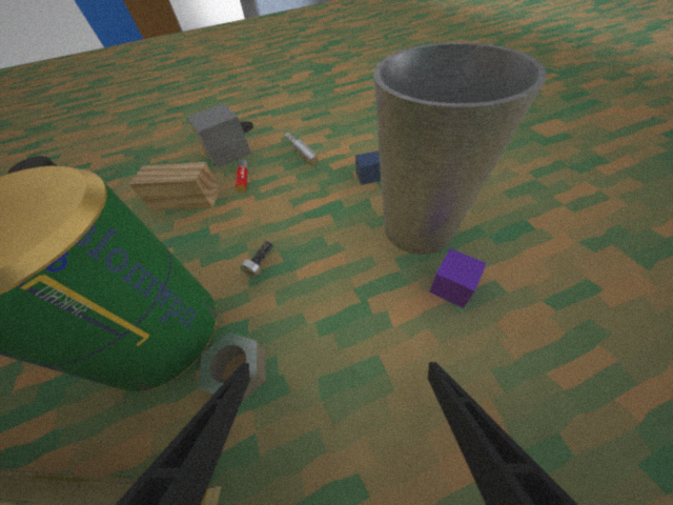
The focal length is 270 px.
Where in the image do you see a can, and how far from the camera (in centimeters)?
(94,285), 10.2 centimeters

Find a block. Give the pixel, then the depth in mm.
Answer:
(368, 167), 248 mm

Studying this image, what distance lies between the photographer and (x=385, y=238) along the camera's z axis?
0.717 feet

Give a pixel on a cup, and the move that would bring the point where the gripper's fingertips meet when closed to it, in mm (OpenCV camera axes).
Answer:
(445, 137), offset (48, -115, -21)

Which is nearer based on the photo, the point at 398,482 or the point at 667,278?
the point at 398,482

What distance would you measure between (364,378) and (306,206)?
0.509 ft

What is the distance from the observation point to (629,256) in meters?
0.190

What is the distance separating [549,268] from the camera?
7.44 inches

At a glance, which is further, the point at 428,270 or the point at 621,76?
the point at 621,76

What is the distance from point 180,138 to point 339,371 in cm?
35.6

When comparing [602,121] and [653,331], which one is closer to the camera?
[653,331]

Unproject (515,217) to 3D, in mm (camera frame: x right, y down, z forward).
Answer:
(147, -29, 220)

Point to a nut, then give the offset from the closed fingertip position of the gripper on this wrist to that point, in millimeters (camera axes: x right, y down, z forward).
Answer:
(224, 355), offset (-69, -1, 20)

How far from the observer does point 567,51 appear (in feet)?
1.361

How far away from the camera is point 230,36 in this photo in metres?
0.631

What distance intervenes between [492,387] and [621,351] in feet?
0.259

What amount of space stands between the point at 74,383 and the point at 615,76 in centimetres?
64.4

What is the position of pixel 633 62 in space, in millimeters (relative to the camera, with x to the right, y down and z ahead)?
(412, -263, 372)

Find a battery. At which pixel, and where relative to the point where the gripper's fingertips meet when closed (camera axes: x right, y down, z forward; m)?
(242,176), offset (-0.096, -0.140, 0.128)

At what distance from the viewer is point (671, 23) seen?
0.447 m

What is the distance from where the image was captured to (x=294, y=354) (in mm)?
168

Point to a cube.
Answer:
(457, 278)

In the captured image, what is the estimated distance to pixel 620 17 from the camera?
485mm
